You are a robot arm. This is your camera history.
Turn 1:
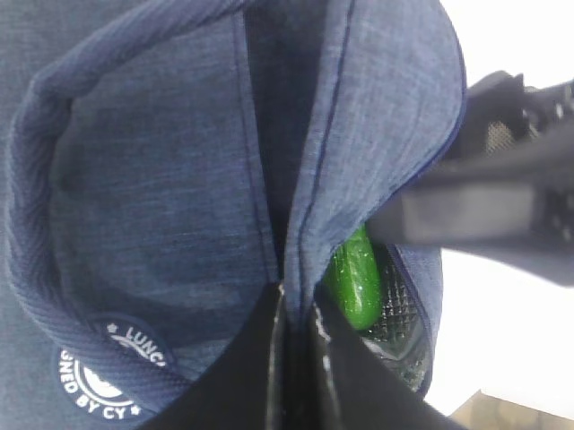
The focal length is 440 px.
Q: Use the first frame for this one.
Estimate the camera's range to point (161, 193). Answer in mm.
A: approximately 146 millimetres
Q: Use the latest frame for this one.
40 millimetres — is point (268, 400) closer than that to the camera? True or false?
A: false
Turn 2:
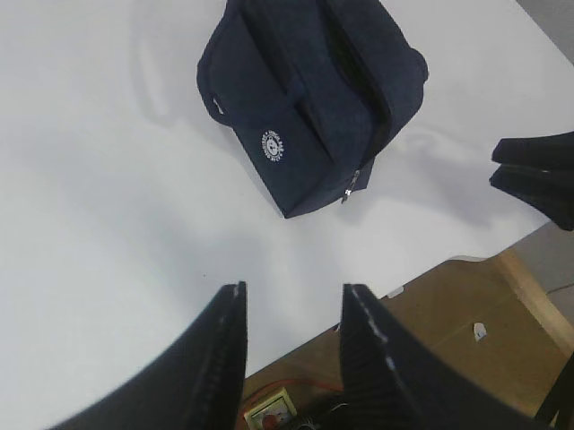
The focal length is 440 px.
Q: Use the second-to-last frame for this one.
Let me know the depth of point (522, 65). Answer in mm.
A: approximately 554 millimetres
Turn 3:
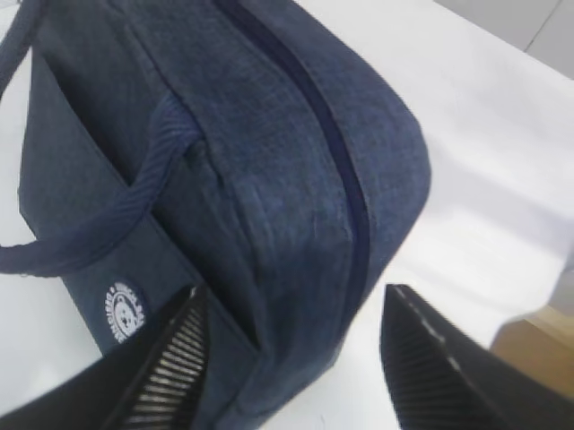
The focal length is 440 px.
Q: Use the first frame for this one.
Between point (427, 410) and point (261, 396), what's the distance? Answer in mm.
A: approximately 25 millimetres
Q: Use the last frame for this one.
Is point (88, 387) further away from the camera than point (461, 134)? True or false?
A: false
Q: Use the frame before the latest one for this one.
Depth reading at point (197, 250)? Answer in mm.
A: approximately 477 millimetres
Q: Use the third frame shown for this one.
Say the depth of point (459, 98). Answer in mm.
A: approximately 515 millimetres
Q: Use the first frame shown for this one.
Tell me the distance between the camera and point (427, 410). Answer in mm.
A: approximately 65 millimetres
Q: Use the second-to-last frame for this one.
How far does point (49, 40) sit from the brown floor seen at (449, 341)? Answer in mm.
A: approximately 1494 millimetres
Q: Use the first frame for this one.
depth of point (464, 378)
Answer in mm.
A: approximately 480 millimetres
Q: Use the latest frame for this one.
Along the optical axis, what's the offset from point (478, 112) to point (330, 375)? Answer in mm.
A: approximately -211 millimetres
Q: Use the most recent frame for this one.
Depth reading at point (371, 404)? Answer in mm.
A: approximately 292 millimetres
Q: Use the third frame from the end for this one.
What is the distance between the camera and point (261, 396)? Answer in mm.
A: approximately 68 millimetres
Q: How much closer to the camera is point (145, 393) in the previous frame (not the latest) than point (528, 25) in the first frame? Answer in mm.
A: 495 millimetres
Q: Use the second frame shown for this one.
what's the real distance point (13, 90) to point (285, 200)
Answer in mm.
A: approximately 328 millimetres
